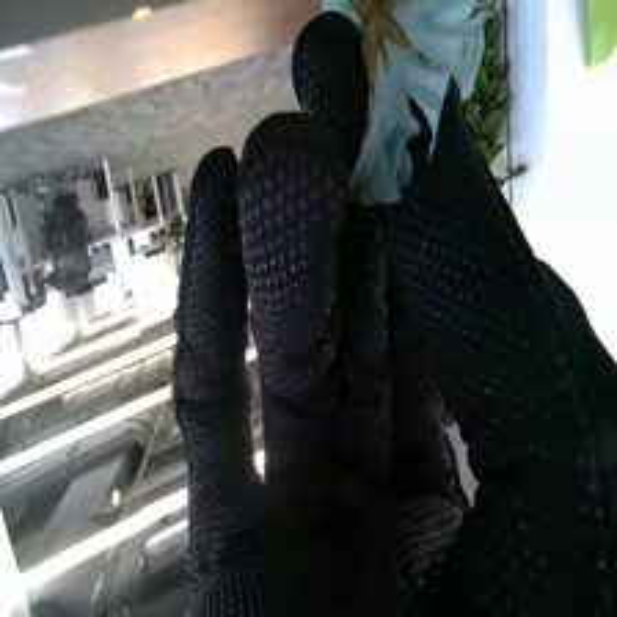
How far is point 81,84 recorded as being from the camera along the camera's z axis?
308 millimetres

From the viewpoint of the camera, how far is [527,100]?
242.9 cm

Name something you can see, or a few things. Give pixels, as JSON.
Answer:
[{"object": "pale blue flower", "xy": [433, 61]}]

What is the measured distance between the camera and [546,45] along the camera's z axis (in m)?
2.254

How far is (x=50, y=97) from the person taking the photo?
314mm

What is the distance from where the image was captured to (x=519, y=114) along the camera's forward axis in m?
2.492

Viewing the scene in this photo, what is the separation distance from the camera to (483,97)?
248.2 cm
